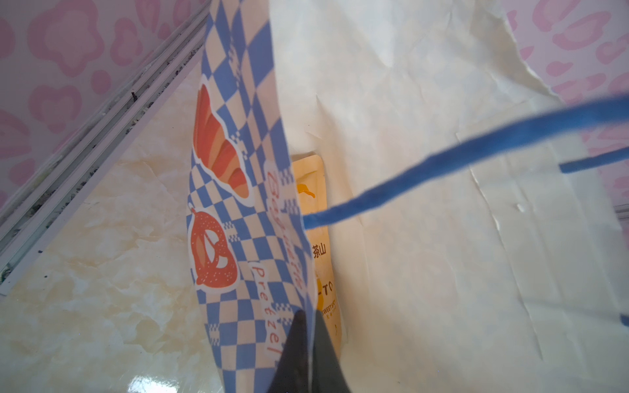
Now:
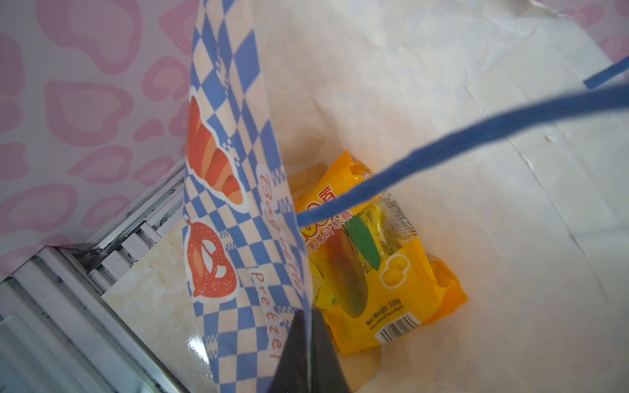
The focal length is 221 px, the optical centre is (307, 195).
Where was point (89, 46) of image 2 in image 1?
out of view
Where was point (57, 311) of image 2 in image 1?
out of view
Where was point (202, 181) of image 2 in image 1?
moved
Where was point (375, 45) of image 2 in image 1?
moved
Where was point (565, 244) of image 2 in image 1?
moved
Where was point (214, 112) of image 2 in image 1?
moved
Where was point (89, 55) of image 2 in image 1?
out of view
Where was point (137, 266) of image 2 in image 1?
out of view
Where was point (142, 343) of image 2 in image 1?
out of view
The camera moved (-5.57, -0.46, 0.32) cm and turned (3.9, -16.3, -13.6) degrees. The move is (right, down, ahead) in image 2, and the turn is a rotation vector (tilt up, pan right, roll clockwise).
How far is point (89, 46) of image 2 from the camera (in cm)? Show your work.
In image 1: out of view, so can't triangulate
Estimated depth ≈ 18.8 cm
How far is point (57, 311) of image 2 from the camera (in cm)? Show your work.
In image 1: out of view, so can't triangulate
Estimated depth ≈ 26.0 cm
